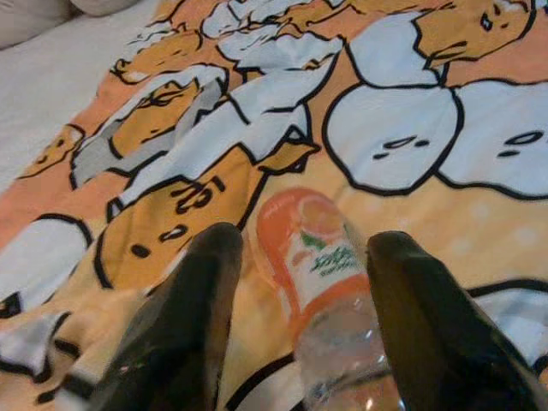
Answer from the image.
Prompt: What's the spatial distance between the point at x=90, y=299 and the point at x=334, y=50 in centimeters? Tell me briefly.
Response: About 35.0 cm.

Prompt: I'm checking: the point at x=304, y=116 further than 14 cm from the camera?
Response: Yep.

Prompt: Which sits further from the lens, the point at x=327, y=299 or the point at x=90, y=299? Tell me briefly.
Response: Farther: the point at x=90, y=299

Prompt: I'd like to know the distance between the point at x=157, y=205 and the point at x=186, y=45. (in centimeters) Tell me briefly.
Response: Straight line: 35.6 cm.

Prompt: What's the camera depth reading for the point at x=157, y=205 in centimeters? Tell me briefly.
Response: 28.5 cm.

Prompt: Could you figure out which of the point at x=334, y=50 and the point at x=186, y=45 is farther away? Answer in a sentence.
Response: That's the point at x=186, y=45.

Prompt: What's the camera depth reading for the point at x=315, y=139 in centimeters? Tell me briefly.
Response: Estimated at 29.8 cm.

